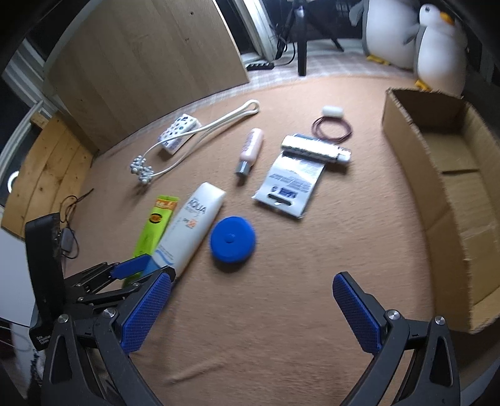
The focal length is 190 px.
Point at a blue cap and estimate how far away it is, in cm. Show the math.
Pixel: (233, 236)
Endpoints: (232, 216), (232, 262)
Apparent span = 262 - 216 = 46 px
True span ≈ 4.9 cm
Distance from the camera = focal length * true span / apparent span = 190 * 4.9 / 46 = 20.2 cm
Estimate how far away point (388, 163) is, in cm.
18.0
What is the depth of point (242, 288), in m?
0.186
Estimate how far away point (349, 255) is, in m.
0.163
